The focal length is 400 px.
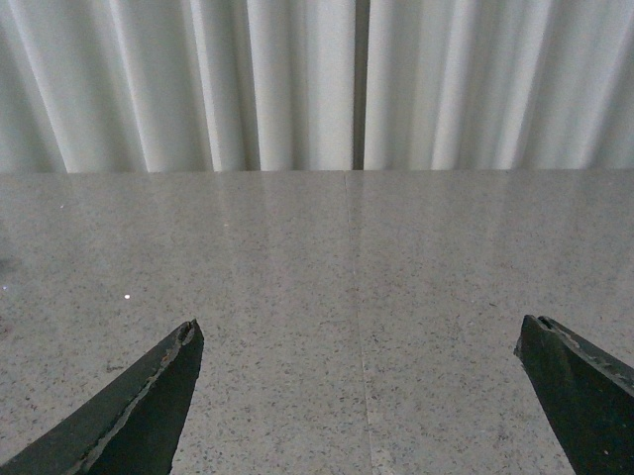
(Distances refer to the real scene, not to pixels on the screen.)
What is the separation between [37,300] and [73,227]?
0.156 metres

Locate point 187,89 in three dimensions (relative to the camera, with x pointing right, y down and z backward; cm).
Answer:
(-21.8, -25.7, -66.0)

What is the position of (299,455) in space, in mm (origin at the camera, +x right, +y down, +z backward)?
(-11, 130, -239)

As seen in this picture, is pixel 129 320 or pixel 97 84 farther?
pixel 97 84

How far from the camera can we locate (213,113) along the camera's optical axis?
0.637 m

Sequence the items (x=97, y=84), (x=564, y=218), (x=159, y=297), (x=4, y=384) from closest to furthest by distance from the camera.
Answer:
1. (x=4, y=384)
2. (x=159, y=297)
3. (x=564, y=218)
4. (x=97, y=84)

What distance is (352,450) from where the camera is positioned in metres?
0.241

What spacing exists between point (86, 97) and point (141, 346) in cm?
52.2

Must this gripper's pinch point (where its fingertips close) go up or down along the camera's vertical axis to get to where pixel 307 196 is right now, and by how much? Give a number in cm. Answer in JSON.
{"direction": "up", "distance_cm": 8.8}

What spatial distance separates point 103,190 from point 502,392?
0.589 m

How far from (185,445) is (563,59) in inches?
28.22

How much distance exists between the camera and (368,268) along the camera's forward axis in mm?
407

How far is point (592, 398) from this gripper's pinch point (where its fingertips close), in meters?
0.053

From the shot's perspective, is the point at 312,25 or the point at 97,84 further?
the point at 97,84

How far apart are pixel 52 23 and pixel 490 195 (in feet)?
2.286

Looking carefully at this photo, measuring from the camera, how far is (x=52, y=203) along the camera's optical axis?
56.5 centimetres

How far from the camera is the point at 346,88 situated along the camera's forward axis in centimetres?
62.1

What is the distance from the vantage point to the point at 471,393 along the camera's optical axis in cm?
27.4

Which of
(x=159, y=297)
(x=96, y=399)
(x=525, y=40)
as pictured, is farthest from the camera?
(x=525, y=40)

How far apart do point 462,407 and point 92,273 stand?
1.215 ft

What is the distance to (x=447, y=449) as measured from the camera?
24.0 centimetres

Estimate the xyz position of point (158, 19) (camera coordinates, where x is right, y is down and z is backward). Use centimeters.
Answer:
(-24.0, -33.9, -59.3)

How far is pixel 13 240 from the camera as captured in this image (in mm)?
474

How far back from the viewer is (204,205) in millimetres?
548

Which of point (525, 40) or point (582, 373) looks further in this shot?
point (525, 40)

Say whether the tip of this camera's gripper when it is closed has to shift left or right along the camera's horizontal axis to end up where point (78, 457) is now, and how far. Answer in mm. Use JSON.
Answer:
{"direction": "left", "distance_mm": 44}

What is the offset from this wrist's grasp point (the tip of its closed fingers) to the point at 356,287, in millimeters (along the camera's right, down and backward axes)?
(29, 21, -280)
